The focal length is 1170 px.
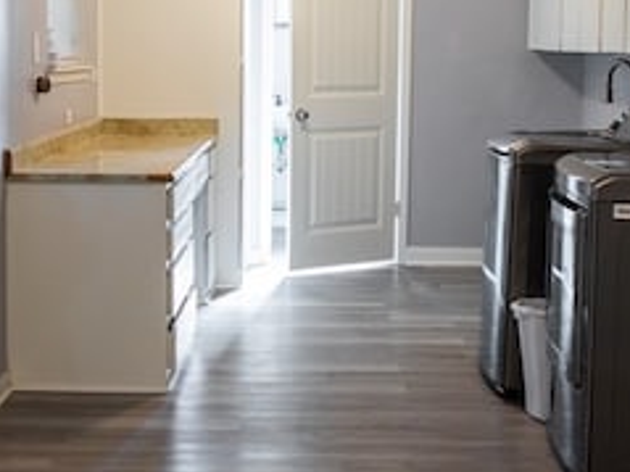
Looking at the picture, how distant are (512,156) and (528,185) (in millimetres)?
120

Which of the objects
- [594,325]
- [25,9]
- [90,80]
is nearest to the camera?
[594,325]

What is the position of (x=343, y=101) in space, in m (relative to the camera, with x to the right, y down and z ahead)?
(0.16, -0.78, 6.77)

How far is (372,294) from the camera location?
20.7 feet

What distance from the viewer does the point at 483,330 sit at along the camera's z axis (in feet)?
15.7

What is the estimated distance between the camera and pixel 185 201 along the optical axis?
498cm

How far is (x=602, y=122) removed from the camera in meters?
6.00

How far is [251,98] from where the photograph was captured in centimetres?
675

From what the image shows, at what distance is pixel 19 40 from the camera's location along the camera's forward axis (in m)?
4.39

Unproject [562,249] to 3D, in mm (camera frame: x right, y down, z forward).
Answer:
(785, 38, 3783)

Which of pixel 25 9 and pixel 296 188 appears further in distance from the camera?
pixel 296 188

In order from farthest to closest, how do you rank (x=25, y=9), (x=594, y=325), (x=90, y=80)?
1. (x=90, y=80)
2. (x=25, y=9)
3. (x=594, y=325)

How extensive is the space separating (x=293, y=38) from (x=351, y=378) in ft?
8.14

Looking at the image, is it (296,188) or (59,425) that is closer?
(59,425)

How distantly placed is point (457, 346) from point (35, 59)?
2212mm

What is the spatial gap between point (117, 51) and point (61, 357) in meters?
2.06

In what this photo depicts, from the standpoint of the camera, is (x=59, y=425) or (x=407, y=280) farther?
(x=407, y=280)

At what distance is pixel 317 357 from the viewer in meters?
5.05

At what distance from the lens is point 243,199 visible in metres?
6.45

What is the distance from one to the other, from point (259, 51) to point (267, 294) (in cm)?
150

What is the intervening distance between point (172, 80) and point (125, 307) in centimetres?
189

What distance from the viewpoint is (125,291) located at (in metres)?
4.42

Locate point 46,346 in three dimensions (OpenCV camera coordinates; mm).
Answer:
(-1034, 422, 4472)
